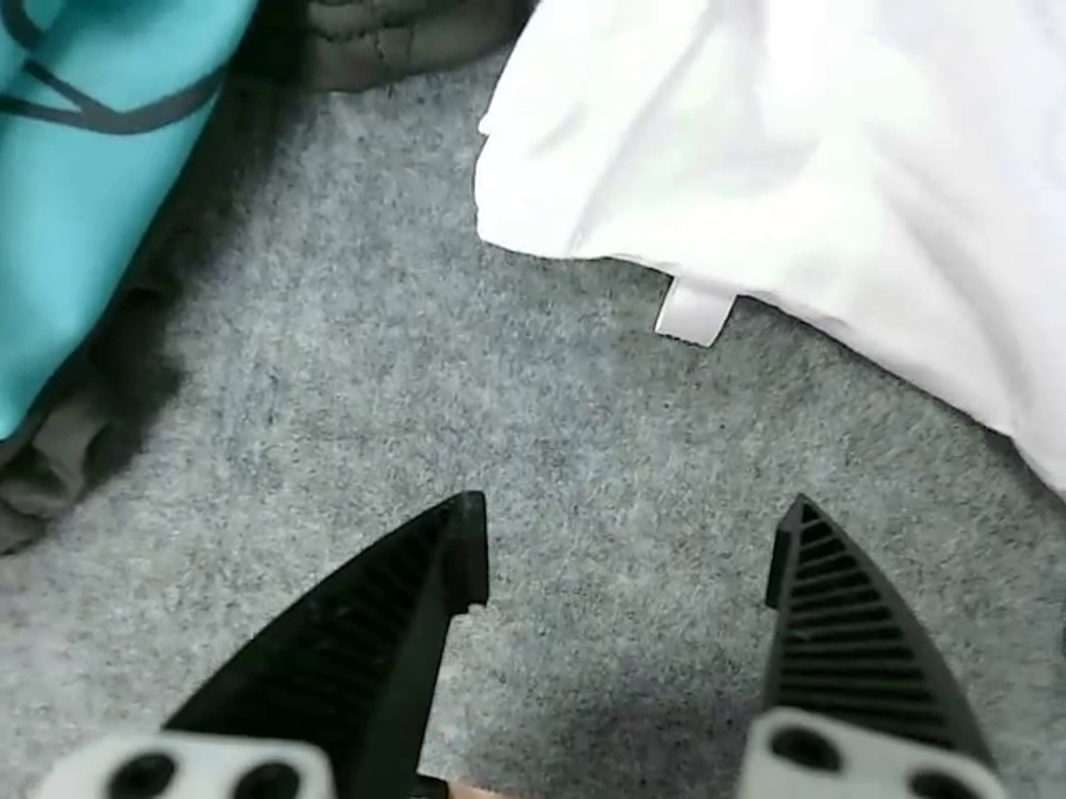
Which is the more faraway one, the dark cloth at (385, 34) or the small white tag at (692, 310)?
the small white tag

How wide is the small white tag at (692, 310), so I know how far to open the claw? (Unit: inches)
0.6 in

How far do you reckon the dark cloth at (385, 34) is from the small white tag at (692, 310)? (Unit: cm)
8.9 cm

